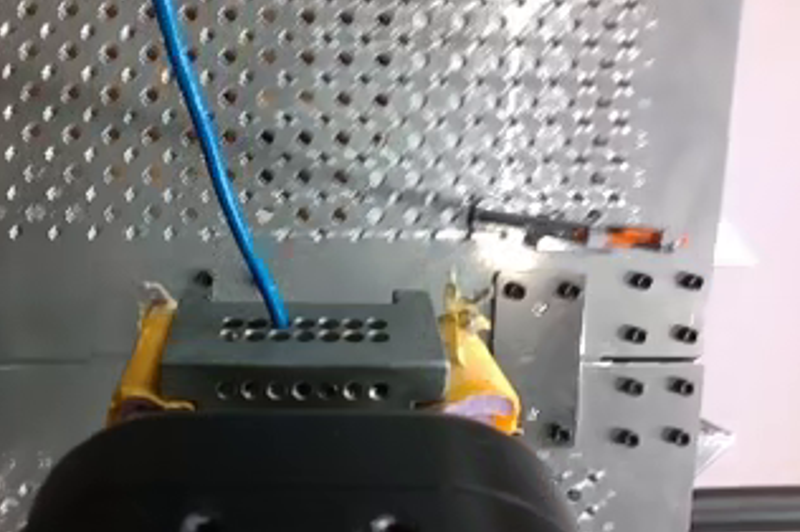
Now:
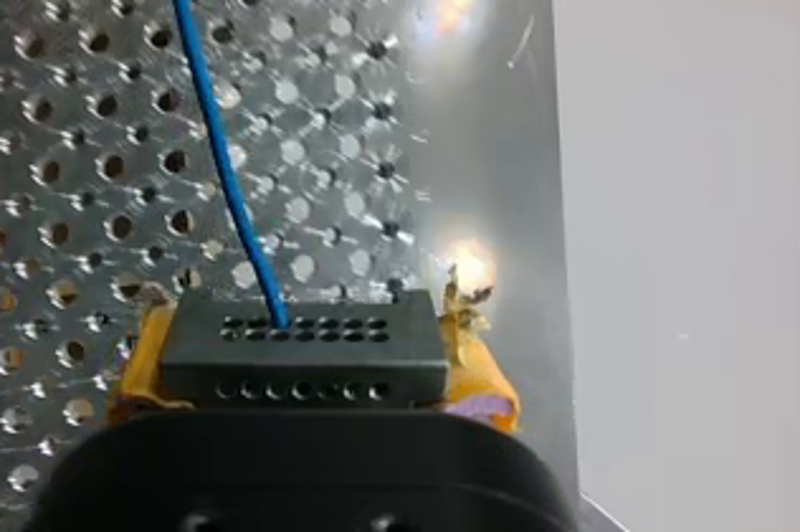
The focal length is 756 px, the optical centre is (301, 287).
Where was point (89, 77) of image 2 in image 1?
out of view
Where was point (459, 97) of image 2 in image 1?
out of view
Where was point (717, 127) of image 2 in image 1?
out of view
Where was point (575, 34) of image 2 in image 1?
out of view
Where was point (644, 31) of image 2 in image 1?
out of view
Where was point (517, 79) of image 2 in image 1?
out of view
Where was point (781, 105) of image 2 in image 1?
out of view
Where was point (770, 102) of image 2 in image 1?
out of view
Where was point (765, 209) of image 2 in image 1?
out of view
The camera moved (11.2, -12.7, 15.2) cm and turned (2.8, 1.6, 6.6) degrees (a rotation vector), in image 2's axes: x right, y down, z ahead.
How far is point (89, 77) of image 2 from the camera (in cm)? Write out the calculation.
Match in image 1: out of view, so can't triangulate
Estimated depth ~ 24.9 cm
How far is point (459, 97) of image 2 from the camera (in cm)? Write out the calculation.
Match in image 1: out of view, so can't triangulate
Estimated depth ~ 26.4 cm
